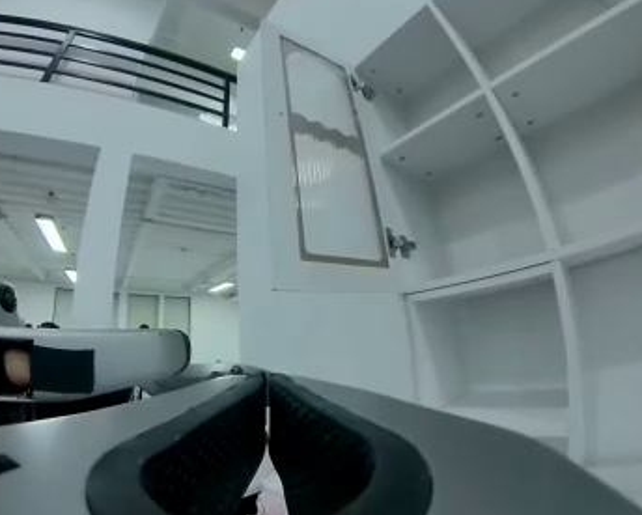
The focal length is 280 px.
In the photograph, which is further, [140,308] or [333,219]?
[140,308]

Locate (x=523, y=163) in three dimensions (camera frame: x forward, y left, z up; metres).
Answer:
(0.401, -0.328, 0.144)

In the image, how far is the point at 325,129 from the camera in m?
0.552

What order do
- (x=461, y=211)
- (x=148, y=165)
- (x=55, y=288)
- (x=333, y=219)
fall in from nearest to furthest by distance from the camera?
1. (x=333, y=219)
2. (x=461, y=211)
3. (x=148, y=165)
4. (x=55, y=288)

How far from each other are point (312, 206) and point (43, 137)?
6.003 feet

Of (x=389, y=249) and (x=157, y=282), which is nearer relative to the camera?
(x=389, y=249)

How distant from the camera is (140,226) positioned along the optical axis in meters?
2.672

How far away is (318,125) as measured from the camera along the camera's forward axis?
541 millimetres

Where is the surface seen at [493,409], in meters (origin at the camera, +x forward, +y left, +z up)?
(0.549, -0.385, -0.330)

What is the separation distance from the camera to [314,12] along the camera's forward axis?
4.324ft

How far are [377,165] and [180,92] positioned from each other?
231.6 centimetres

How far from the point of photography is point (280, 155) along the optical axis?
45.5 centimetres

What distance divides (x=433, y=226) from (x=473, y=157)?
7.97 inches

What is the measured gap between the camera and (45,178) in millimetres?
1694

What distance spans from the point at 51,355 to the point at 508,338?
754mm

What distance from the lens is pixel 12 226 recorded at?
228.7cm

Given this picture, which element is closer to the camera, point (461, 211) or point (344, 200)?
point (344, 200)

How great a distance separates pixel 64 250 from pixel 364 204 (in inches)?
150.61

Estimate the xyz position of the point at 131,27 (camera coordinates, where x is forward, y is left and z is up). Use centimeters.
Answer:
(194.4, 184.4, 237.4)

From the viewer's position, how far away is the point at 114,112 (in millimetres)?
1403

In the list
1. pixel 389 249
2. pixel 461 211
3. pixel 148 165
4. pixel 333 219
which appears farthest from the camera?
pixel 148 165

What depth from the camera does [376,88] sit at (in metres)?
0.766

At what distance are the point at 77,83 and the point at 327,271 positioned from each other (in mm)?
2486
